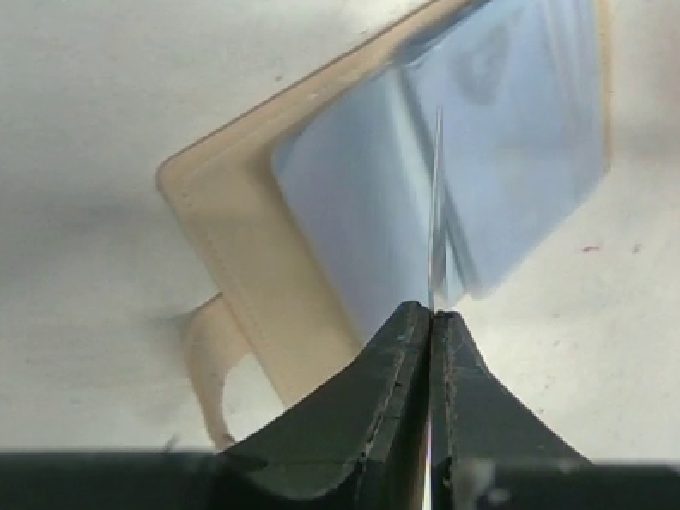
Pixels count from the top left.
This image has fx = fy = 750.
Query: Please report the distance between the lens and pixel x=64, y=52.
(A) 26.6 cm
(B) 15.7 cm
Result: (B)
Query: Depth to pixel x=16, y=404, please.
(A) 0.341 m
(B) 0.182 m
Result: (B)
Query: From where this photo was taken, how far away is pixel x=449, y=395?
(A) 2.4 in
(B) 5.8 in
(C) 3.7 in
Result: (C)
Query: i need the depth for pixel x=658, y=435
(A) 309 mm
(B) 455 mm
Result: (B)
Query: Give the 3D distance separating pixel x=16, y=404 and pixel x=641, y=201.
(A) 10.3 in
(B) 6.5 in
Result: (A)
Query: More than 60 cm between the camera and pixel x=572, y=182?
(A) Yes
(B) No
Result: (B)
